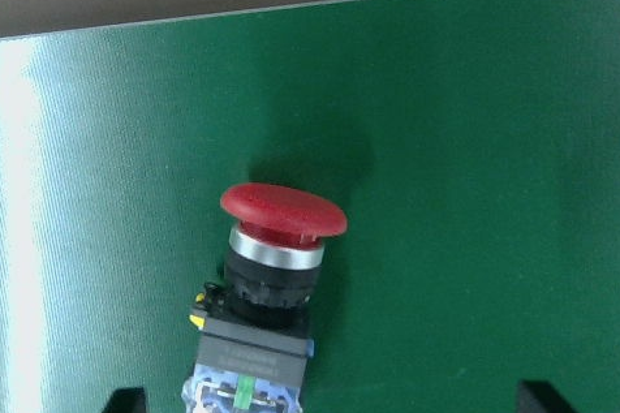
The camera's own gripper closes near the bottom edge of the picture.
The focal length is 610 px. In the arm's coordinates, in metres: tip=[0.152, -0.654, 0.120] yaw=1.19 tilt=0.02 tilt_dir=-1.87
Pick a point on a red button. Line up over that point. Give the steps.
Red button: pixel (284, 216)
Going straight down, the gripper lands at: (319, 330)
Gap right in the image: about -0.010 m
Gap up in the image: about 0.044 m
Image right, in the arm's axes = (cos(yaw), sin(yaw)) = (cos(1.19), sin(1.19)) = (0.372, 0.928)
Image up, in the arm's axes = (-sin(yaw), cos(yaw)) = (-0.928, 0.372)
Move = gap right * image right + gap up * image up = -0.010 * (0.372, 0.928) + 0.044 * (-0.928, 0.372) = (-0.045, 0.007) m
New position = tip + move = (0.152, -0.654) + (-0.045, 0.007) = (0.107, -0.647) m
Distance to move = sqrt((-0.045)^2 + 0.007^2) = 0.046 m
Lined up to begin with (within 0.02 m)? 0.046 >= 0.02, so no
